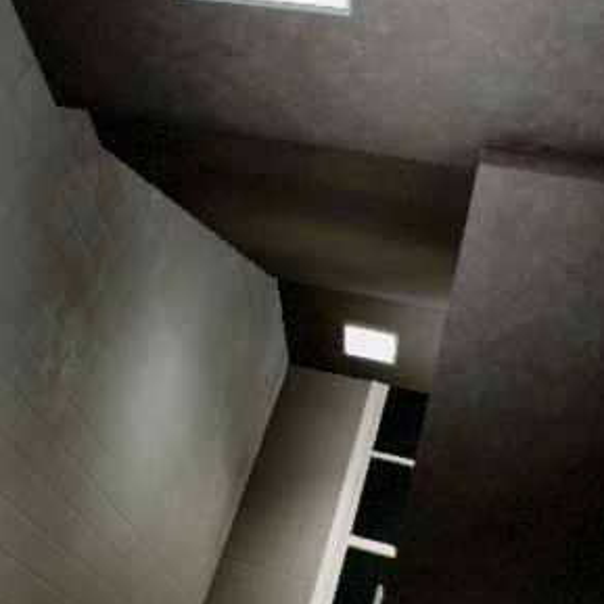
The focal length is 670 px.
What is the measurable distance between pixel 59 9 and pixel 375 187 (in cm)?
119

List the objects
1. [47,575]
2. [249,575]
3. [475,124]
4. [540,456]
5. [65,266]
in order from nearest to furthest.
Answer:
[475,124] < [540,456] < [65,266] < [47,575] < [249,575]

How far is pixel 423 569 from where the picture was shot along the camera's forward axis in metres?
2.64

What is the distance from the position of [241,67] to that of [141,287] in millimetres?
1529

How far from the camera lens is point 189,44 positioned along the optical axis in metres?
2.13

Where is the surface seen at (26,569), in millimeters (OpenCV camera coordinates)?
(-1186, 1158, 2762)

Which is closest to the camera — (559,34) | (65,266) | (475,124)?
(559,34)

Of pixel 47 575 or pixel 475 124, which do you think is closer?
pixel 475 124

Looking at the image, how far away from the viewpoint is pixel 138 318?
3.41 m

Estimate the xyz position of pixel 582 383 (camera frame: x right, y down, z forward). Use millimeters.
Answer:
(920, 276, 2182)

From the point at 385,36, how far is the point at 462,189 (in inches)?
27.9

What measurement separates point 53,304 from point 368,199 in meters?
1.32

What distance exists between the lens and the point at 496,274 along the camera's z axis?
2.14 meters

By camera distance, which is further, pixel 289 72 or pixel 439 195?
pixel 439 195

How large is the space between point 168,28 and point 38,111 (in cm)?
61

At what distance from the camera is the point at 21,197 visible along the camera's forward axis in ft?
7.81

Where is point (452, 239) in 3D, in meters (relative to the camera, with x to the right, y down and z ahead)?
(0.68, -0.27, 3.05)

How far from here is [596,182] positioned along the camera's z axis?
1965 millimetres

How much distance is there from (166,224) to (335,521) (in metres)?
3.48

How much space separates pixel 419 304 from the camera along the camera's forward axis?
17.5ft

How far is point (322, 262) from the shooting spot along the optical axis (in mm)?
4402

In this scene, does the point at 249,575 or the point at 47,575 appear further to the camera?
the point at 249,575

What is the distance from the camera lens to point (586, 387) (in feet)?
7.16
